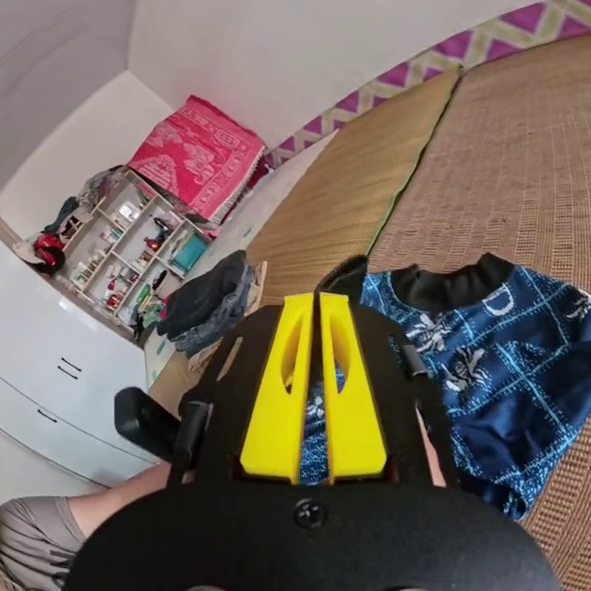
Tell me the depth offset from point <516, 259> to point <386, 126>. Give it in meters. 0.83 m behind.
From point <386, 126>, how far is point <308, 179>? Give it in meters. Approximately 0.53 m.
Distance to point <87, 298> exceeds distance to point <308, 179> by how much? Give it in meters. Around 0.77 m deeper.
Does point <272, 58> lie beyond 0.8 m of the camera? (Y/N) Y
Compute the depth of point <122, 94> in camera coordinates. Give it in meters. Approximately 2.48 m.
